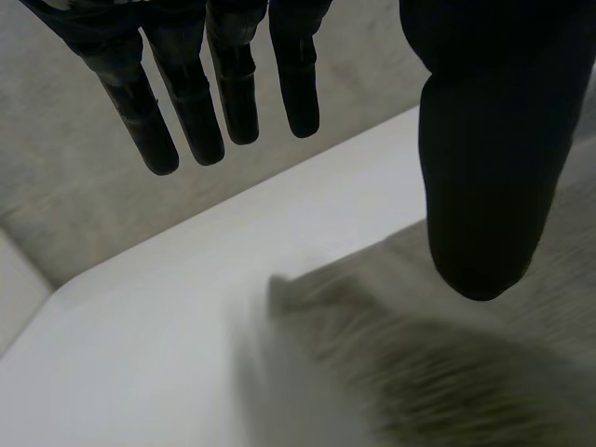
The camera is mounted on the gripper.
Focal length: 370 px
Is pixel [137, 311] or pixel [102, 212] the nearer one? Answer: pixel [137, 311]
Is pixel [228, 164] or pixel [358, 169] the nearer one? Answer: pixel [358, 169]
depth of pixel [14, 153]
Answer in cm. Answer: 53.9
